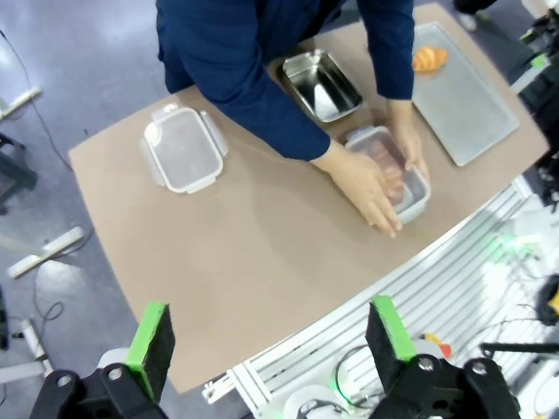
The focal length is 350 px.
Query: What is the depth value of the metal container @ column 418, row 191? Answer in cm.
Result: About 73.0 cm
Query: Tell me the distance from the viewpoint to the rail @ column 465, row 284. Answer in cm.
Result: About 86.3 cm
Query: Checking: how far is the spot at pixel column 495, row 5 from my camera right now? Answer in cm.
Result: About 230.8 cm
Query: Checking: how far is the spot at pixel column 219, row 252 from my camera right now? Answer in cm.
Result: About 69.6 cm
Query: Depth reading at the spot at pixel column 91, row 292? Answer in cm.
Result: About 150.2 cm
Query: Depth reading at the spot at pixel column 28, row 50? Answer in cm.
Result: About 179.6 cm
